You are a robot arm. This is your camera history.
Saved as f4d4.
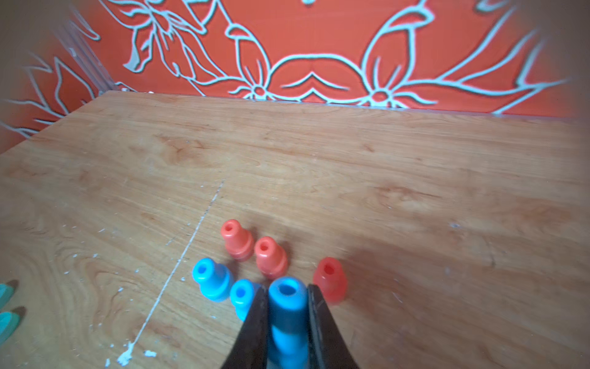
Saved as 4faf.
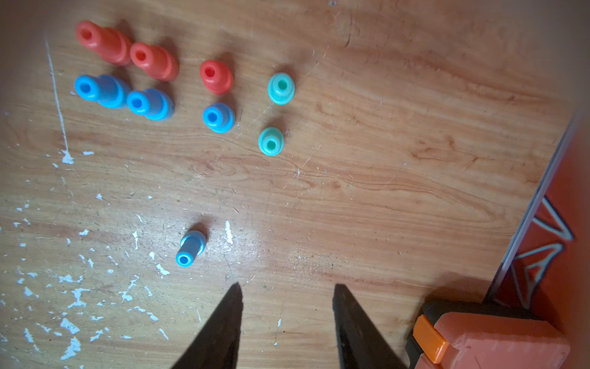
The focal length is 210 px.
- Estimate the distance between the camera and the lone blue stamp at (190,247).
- about 21.2 cm
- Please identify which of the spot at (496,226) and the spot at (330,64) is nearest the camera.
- the spot at (330,64)
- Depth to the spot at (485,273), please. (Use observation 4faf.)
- about 29.2 cm
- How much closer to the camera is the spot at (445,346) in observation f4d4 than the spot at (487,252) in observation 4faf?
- 14.6 cm
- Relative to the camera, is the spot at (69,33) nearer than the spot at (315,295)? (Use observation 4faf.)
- yep
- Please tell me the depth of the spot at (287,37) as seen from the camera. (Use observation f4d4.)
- about 34.1 cm
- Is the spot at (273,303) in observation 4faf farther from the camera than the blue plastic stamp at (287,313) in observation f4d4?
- yep
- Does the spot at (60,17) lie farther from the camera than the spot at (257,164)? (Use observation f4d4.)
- yep
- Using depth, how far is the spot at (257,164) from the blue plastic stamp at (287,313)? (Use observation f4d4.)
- about 22.3 cm
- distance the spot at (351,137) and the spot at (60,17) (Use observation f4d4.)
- about 73.3 cm
